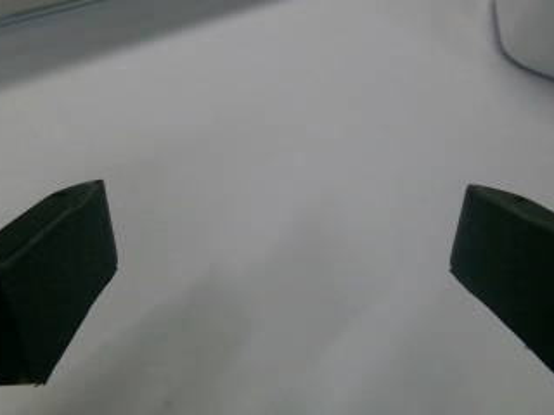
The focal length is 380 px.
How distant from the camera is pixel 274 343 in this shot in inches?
5.42

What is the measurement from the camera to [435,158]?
0.687ft

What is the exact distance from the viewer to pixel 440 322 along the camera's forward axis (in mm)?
158

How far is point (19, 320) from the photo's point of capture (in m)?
0.062

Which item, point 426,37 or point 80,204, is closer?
point 80,204

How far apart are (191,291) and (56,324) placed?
0.070 metres

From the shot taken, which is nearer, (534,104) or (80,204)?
(80,204)

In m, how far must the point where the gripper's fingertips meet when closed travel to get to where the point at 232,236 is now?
0.051

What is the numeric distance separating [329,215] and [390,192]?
37 mm

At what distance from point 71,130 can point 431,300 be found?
6.92 inches

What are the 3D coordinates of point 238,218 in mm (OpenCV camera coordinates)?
(-17, 5, 162)

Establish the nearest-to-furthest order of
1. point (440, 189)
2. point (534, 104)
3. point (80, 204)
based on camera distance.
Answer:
point (80, 204)
point (440, 189)
point (534, 104)

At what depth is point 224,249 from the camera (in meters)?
0.153

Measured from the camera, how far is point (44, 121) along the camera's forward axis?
0.541 feet

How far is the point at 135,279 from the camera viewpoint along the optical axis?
138mm

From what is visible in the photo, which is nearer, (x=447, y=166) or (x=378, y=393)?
(x=378, y=393)

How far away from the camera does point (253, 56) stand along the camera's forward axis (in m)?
0.223

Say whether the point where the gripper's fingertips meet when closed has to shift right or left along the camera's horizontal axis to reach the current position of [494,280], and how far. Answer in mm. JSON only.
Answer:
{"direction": "right", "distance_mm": 44}

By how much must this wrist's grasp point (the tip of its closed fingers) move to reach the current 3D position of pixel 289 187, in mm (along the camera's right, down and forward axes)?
(2, -11, 65)

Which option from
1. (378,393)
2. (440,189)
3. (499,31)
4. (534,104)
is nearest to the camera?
(378,393)

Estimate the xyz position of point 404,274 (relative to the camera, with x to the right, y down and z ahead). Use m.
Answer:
(0.055, 0.029, 0.166)

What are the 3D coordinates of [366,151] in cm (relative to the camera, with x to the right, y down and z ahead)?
(4.7, -3.0, 20.1)

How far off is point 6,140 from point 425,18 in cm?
29.1

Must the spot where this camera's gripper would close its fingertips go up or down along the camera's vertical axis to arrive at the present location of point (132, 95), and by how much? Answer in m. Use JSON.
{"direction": "up", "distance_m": 0.058}

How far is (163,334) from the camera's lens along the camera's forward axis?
5.13 inches

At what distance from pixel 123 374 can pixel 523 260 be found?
0.118m
